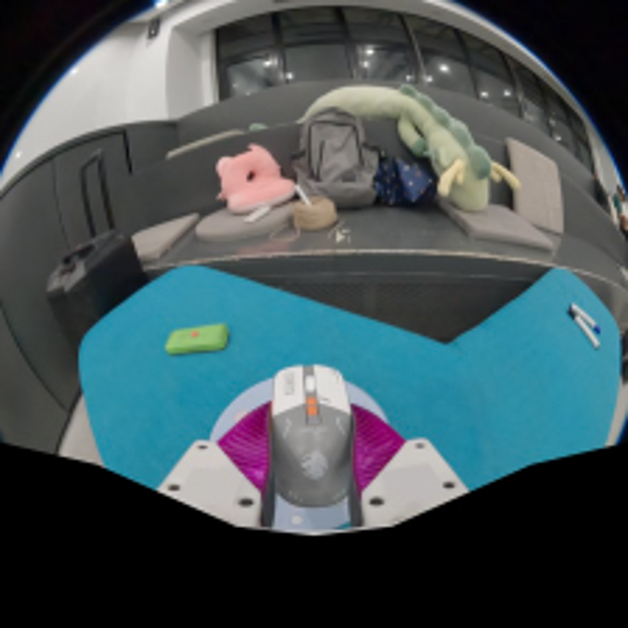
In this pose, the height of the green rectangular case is 0.02 meters.
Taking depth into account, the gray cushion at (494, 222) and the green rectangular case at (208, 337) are 0.98 meters apart.
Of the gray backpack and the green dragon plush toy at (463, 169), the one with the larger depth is the gray backpack.
